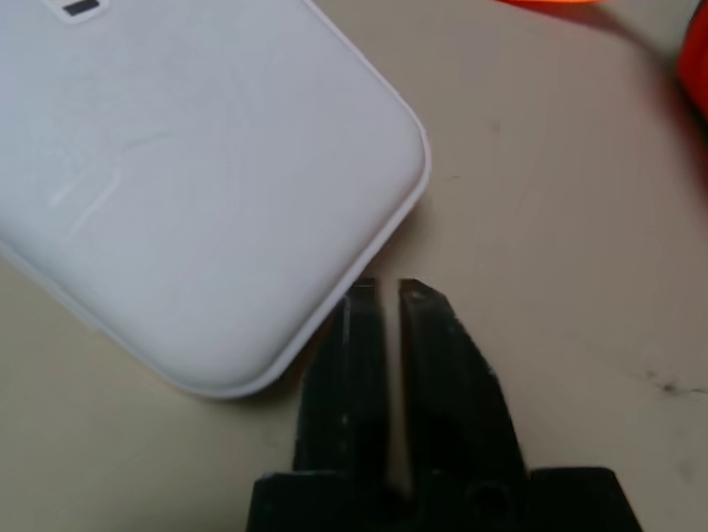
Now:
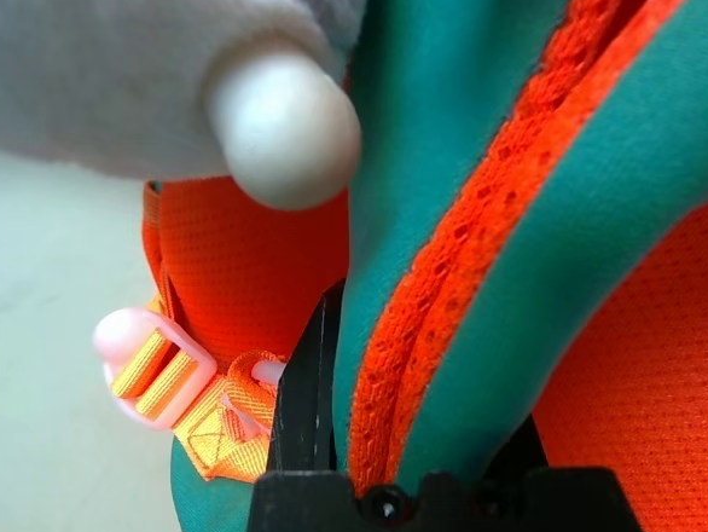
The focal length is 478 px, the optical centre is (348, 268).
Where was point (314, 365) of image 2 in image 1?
on the gripper
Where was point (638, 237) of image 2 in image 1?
out of view
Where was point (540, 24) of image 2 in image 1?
out of view
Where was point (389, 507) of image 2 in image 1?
moved
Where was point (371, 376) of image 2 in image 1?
moved
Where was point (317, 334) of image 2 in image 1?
on the gripper
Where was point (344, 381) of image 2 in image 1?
moved
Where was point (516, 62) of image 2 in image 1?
out of view
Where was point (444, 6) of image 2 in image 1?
out of view
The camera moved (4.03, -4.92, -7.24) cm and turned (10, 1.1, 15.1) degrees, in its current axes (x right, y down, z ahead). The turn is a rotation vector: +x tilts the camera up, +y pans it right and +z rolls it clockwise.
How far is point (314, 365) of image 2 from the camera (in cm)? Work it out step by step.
Same point in image 1: it moves with the camera, so can't triangulate
Estimated depth ≈ 8.9 cm
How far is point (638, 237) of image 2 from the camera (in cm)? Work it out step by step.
Same point in image 1: out of view, so can't triangulate
Estimated depth ≈ 5.6 cm
